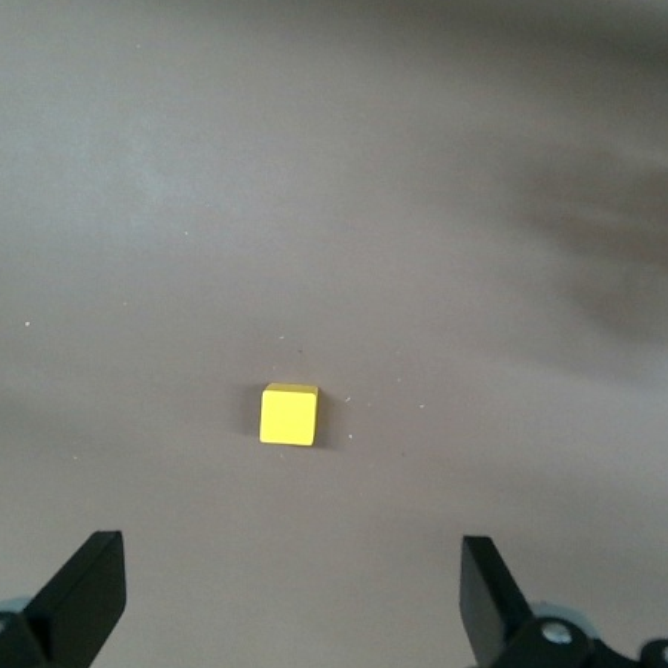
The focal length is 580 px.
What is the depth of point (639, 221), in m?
0.551
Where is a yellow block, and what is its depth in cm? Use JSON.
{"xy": [288, 413], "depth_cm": 53.0}
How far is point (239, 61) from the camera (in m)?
0.558
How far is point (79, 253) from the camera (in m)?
0.579
